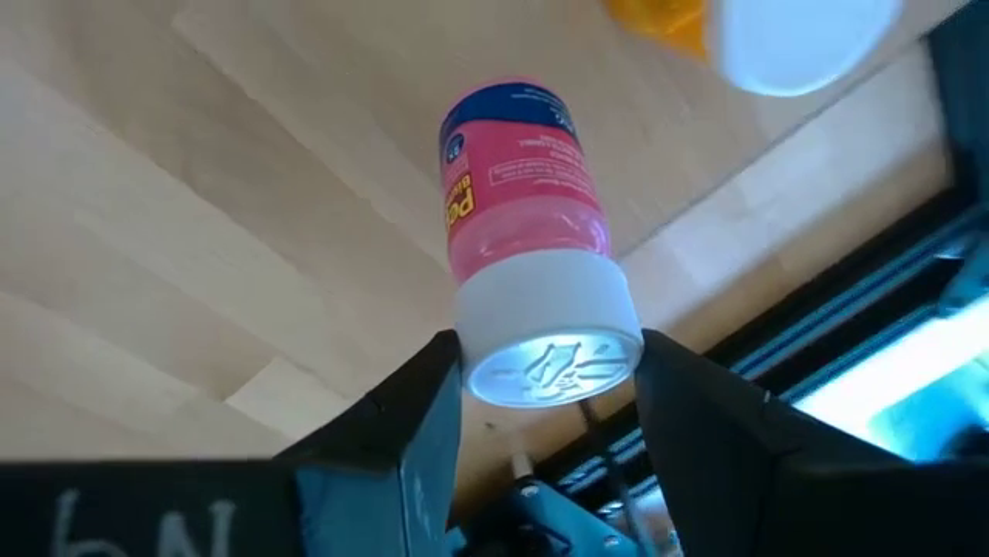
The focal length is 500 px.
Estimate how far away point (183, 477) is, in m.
0.033
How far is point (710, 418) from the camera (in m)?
0.070
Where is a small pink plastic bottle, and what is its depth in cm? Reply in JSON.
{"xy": [519, 170], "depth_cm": 10.2}
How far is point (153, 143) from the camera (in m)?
0.178
